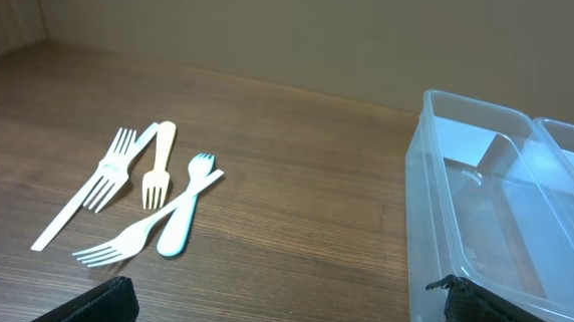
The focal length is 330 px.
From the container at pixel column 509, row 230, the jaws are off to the left as seen in the photo.
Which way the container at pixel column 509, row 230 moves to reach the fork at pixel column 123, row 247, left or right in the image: left.
